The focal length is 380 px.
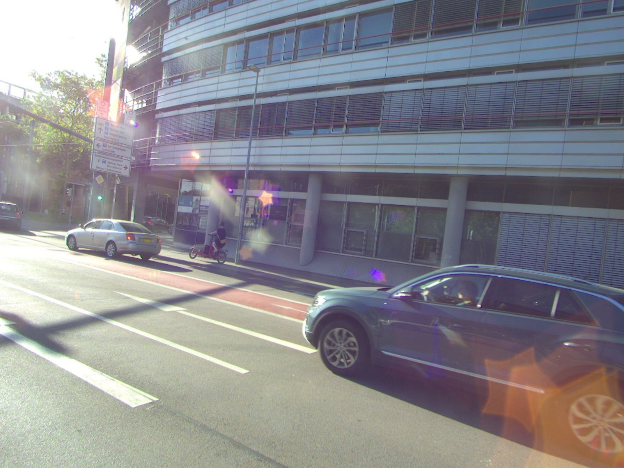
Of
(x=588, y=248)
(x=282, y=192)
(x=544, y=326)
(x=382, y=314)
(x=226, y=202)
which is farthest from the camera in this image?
(x=226, y=202)

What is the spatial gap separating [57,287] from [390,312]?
23.1 ft

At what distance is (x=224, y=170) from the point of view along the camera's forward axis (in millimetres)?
19113

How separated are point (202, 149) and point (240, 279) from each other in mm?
9219

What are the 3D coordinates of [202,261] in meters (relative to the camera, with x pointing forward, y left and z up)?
(17.51, 5.01, -1.21)

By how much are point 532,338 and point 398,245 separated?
12.0 metres

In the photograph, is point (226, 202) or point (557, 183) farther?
point (226, 202)

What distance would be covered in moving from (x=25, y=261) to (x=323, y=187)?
11309 mm

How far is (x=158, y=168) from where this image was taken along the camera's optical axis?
22.6m

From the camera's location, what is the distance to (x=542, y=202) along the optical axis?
43.9 ft

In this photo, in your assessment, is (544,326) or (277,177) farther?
(277,177)

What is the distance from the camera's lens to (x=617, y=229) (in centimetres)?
1232

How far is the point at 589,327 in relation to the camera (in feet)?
11.9

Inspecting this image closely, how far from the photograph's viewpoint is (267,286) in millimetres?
12654

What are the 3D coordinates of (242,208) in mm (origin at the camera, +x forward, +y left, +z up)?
(19894, 3605, 1279)

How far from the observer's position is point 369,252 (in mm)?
16208

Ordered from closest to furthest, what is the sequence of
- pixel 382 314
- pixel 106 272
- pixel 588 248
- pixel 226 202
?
1. pixel 382 314
2. pixel 106 272
3. pixel 588 248
4. pixel 226 202

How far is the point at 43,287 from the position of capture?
24.8 ft

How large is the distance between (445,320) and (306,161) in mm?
13033

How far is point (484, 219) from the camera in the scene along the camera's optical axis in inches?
565

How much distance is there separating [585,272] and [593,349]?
434 inches

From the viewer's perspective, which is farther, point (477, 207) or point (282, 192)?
point (282, 192)

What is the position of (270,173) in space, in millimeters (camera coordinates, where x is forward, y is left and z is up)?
(18481, 1996, 2781)
